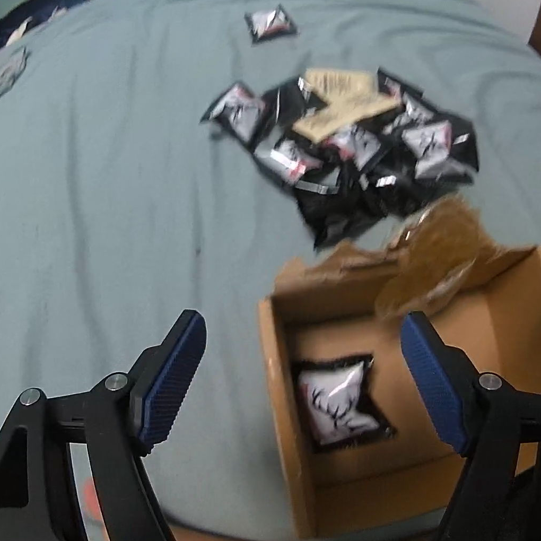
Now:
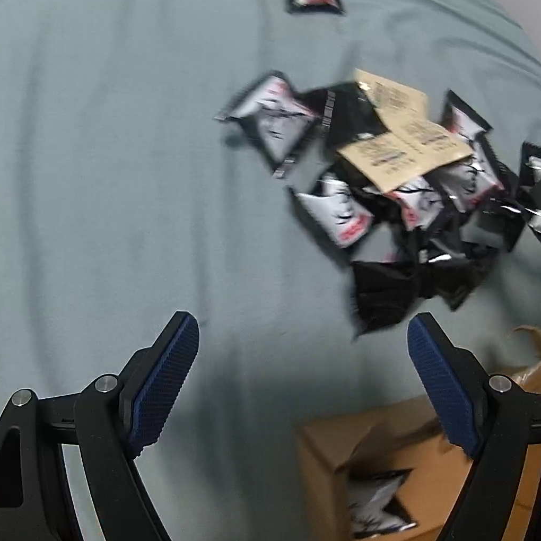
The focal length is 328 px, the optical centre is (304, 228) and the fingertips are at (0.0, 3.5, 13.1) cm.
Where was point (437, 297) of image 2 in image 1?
[389, 215]
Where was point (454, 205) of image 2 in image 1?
[391, 142]
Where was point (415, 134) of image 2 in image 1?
[350, 103]
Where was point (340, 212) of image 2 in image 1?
[288, 160]
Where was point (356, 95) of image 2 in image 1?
[298, 85]
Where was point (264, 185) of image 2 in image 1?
[239, 159]
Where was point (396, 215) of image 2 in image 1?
[337, 157]
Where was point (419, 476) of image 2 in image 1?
[382, 360]
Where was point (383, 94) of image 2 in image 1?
[329, 83]
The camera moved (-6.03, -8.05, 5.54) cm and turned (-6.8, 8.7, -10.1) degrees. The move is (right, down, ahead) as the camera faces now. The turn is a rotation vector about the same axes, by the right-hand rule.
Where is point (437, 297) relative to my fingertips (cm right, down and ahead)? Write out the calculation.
Match in image 1: (389, 215)
Lens distortion: large, but it mostly cancels out here
Without the rotation = (389, 215) rotated by (6.8, -8.7, 10.1) degrees = (343, 187)
Parallax in y = 187 - 297 = -110 px
Pixels from centre = 187 - 228 = -41 px
Depth = (focal length * move down - pixels from centre * move ahead) / parallax = (328 * (-8.05) - (-41) * 5.54) / (-110) = (-2640.4 - (-227.14)) / (-110) = -2413.26 / (-110) = 21.9 cm
Right of the camera ~ 9.6 cm
Down from the camera ~ 5.0 cm
Offset = (right, down, depth) - fingertips = (9.6, 5.0, 21.9) - (0.0, 3.5, 13.1) = (9.6, 1.5, 8.8) cm
Would closing now pinch that exact spot? no
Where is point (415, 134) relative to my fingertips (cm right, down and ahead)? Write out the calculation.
Match in image 1: (350, 103)
Lens distortion: small
Without the rotation = (350, 103) rotated by (6.8, -8.7, 10.1) degrees = (327, 65)
Parallax in x = 327 - 415 = -88 px
Pixels from centre = 327 - 304 = 23 px
Depth = (focal length * move right - pixels from centre * move ahead) / parallax = (328 * (-6.03) - 23 * 5.54) / (-88) = (-1977.84 - 127.42) / (-88) = -2105.26 / (-88) = 23.9 cm
Right of the camera ~ 8.7 cm
Down from the camera ~ -7.3 cm
Offset = (right, down, depth) - fingertips = (8.7, -7.3, 23.9) - (0.0, 3.5, 13.1) = (8.7, -10.8, 10.8) cm
Would closing now pinch that exact spot? no
